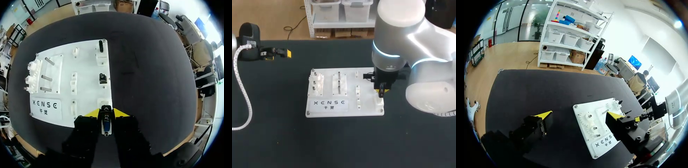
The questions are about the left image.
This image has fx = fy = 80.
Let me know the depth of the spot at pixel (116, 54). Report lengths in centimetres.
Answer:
21.8 centimetres
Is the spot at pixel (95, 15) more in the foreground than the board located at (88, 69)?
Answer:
no
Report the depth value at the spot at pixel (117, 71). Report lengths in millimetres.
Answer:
209 millimetres
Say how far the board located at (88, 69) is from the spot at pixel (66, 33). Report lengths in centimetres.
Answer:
20.0 centimetres
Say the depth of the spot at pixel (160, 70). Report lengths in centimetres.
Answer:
22.1 centimetres
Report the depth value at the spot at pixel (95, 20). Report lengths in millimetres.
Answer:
245 millimetres
